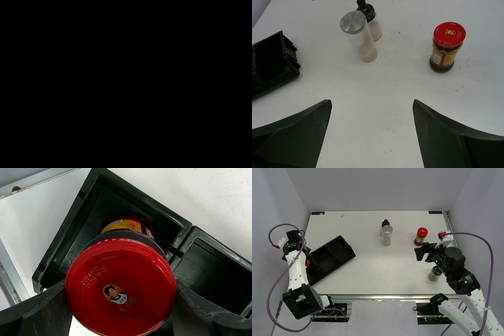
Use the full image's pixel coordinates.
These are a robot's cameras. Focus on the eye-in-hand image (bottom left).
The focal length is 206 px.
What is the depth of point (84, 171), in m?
0.275
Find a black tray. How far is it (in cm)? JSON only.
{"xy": [217, 273], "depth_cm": 30.8}
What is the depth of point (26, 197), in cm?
27.6
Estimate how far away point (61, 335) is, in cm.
11.8
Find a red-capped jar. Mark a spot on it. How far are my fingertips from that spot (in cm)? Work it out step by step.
Where the fingertips would meet: pixel (122, 283), depth ≈ 14.9 cm
Red-capped jar: pixel (120, 286), depth ≈ 11.6 cm
Forward = object depth − fingertip depth = 11.6 − 14.9 = -3.3 cm
Right of the fingertips ≈ 0.0 cm
Down from the fingertips ≈ -0.2 cm
Distance = √(forward² + right² + down²) = √((-3.3)² + 0.0² + (-0.2)²) = 3.3 cm
